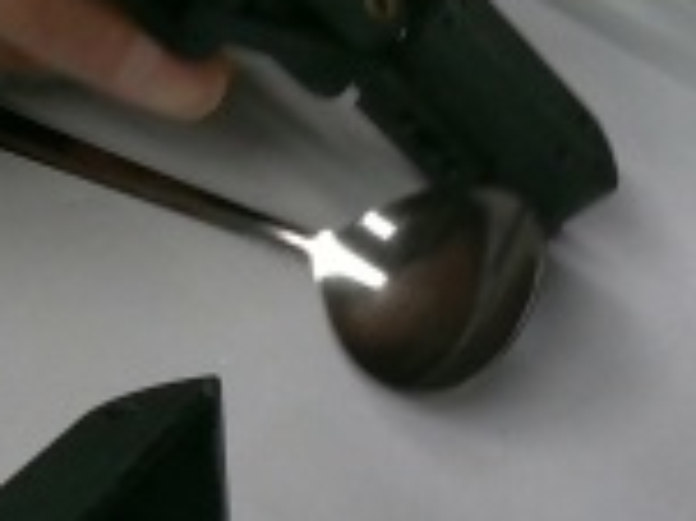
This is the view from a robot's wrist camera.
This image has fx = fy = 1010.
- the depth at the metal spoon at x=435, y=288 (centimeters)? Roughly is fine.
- The camera is 15 centimeters from the metal spoon at x=435, y=288.
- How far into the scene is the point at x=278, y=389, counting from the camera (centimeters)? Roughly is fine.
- The point at x=278, y=389 sits about 17 centimeters away.
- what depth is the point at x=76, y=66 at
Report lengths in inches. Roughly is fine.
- It's roughly 6 inches from the lens.
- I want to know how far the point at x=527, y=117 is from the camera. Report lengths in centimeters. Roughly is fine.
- It's roughly 16 centimeters from the lens.
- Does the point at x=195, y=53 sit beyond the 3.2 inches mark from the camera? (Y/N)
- Y.
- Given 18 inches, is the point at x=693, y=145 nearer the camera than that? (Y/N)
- Y.
